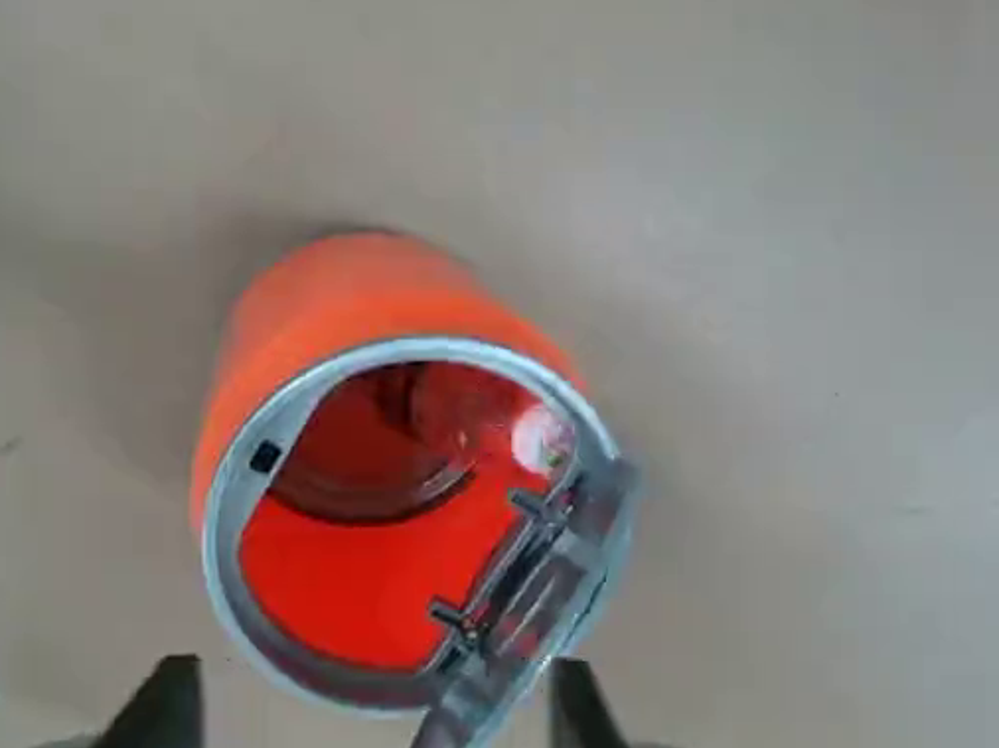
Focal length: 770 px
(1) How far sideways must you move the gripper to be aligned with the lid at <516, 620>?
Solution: right 4.2 centimetres
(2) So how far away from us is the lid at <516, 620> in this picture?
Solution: about 28.4 centimetres
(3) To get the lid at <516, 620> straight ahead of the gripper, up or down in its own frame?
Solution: down
